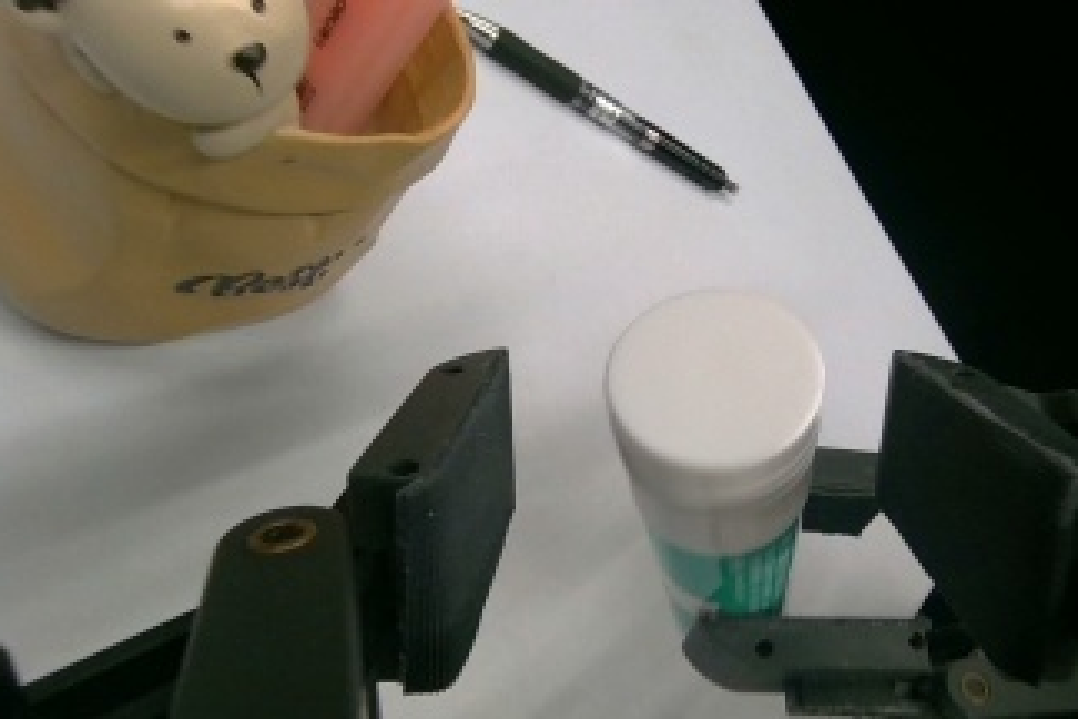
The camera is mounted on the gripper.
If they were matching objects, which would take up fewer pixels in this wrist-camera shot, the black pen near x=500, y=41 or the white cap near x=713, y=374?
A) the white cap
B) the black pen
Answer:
B
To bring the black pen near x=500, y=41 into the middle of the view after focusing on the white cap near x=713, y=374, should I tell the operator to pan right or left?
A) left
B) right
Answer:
A
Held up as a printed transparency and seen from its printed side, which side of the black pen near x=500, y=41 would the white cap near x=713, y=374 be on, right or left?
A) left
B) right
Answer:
B
